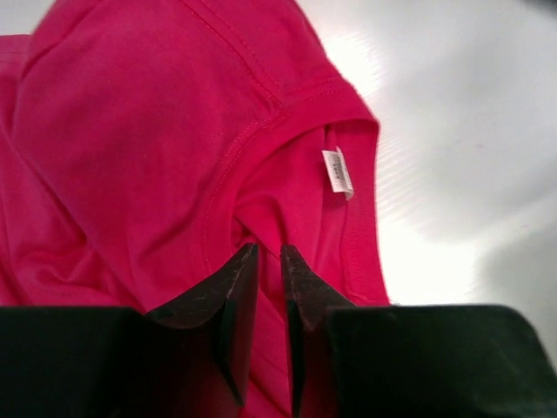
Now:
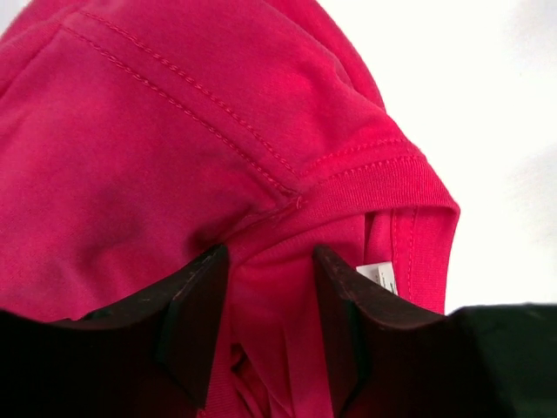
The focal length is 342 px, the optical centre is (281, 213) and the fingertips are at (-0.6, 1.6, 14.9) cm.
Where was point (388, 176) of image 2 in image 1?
[335, 101]
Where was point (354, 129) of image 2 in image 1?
[313, 68]
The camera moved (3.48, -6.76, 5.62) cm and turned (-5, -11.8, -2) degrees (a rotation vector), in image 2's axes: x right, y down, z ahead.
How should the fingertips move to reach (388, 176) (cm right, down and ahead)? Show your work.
Same point in image 1: (335, 101)
Lens distortion: small
With the camera's turn undone = (335, 101) rotated by (5, 11.8, 2) degrees = (419, 62)
Shift in y = 62 - 176 = -114 px
Pixels from centre = 62 - 213 = -151 px
Depth = (focal length * move down - pixels from centre * move ahead) / shift = (342 * (-6.76) - (-151) * 5.62) / (-114) = (-2311.92 - (-848.62)) / (-114) = -1463.3 / (-114) = 12.8 cm
Right of the camera = (x - centre x) * depth / focal length = (388 - 281) * 12.8 / 342 = 4.0 cm
Down from the camera = (y - centre y) * depth / focal length = (176 - 213) * 12.8 / 342 = -1.4 cm
From the fingertips = (right, down, depth) - fingertips = (4.0, -1.4, 12.8) - (-0.6, 1.6, 14.9) = (4.6, -3.0, -2.1) cm
Between the fingers? no
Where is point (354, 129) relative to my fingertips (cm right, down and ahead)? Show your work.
Same point in image 1: (313, 68)
Lens distortion: small
With the camera's turn undone = (313, 68) rotated by (5, 11.8, 2) degrees = (396, 26)
Shift in y = 26 - 129 = -103 px
Pixels from centre = 26 - 213 = -187 px
Depth = (focal length * move down - pixels from centre * move ahead) / shift = (342 * (-6.76) - (-187) * 5.62) / (-103) = (-2311.92 - (-1050.94)) / (-103) = -1260.98 / (-103) = 12.2 cm
Right of the camera = (x - centre x) * depth / focal length = (354 - 281) * 12.2 / 342 = 2.6 cm
Down from the camera = (y - centre y) * depth / focal length = (129 - 213) * 12.2 / 342 = -3.0 cm
From the fingertips = (right, down, depth) - fingertips = (2.6, -3.0, 12.2) - (-0.6, 1.6, 14.9) = (3.2, -4.6, -2.7) cm
Between the fingers? no
